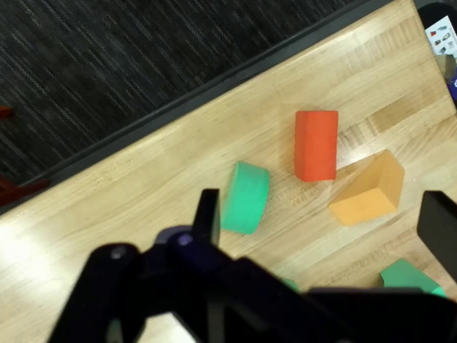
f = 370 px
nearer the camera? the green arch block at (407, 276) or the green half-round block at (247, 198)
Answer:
the green half-round block
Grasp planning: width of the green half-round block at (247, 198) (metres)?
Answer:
0.043 metres
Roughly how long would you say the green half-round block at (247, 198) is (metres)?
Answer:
0.076 metres
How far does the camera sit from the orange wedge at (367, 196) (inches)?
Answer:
16.0 inches
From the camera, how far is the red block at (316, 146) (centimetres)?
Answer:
38.6 centimetres
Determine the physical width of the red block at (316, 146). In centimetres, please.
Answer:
4.7 centimetres
